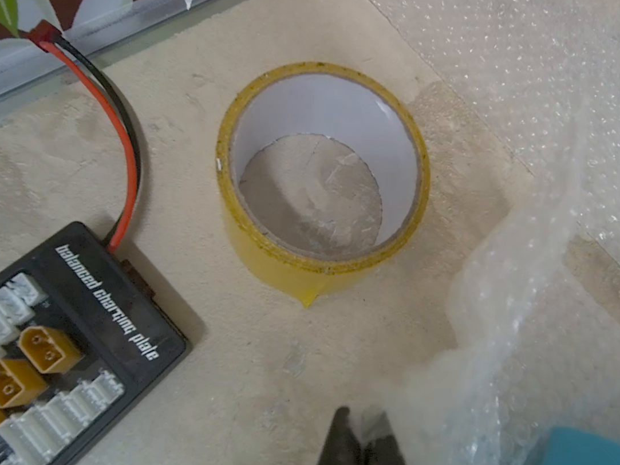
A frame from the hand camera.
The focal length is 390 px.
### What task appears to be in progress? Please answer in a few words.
Possibly reaching for the roll of tape.

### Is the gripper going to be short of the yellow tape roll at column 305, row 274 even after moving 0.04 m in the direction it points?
yep

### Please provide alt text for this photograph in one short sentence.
A roll of tape lies on a pale surface between a black charging board and a sheet of bubble wrap.

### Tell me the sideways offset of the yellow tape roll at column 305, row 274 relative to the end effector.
0.020 m left

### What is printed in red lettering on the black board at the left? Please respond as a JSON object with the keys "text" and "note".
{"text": "balanced charging plate", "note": "The lettering is white, not red."}

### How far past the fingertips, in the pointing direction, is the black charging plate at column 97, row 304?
approx. 0.054 m

